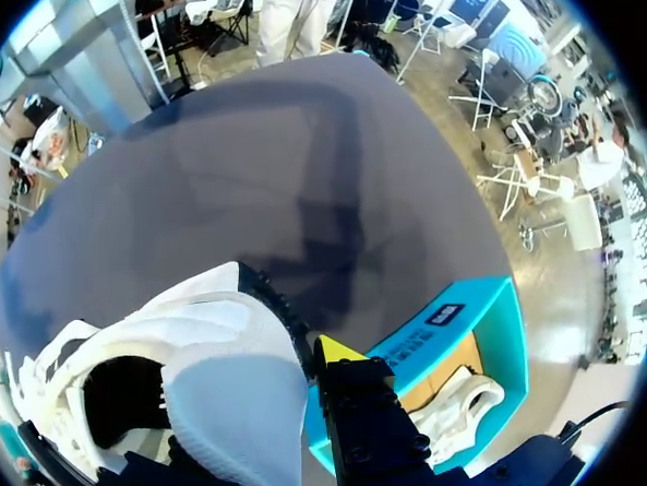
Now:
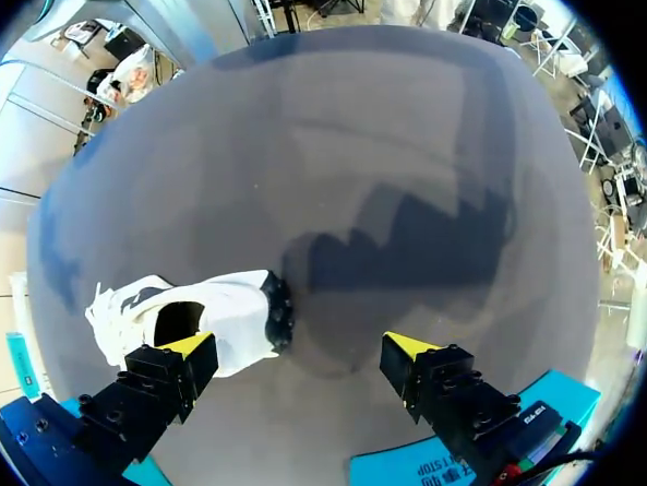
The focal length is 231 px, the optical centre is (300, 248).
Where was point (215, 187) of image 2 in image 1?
[143, 221]
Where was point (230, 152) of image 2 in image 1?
[148, 196]
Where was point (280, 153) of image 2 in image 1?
[178, 190]
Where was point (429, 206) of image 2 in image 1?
[276, 195]
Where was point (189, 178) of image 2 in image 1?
[125, 220]
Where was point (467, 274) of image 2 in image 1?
[317, 229]
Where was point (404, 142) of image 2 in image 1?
[254, 160]
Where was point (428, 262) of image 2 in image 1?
[284, 229]
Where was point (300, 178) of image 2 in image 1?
[193, 202]
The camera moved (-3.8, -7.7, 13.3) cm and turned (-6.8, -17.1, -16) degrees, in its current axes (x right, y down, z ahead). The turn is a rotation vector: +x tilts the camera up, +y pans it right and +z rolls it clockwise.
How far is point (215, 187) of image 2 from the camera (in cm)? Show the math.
In image 1: (143, 221)
Lens distortion: too large to triangulate
Estimated depth ≈ 25.5 cm
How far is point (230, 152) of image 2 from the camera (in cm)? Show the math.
In image 1: (148, 196)
Lens distortion: too large to triangulate
Estimated depth ≈ 25.5 cm
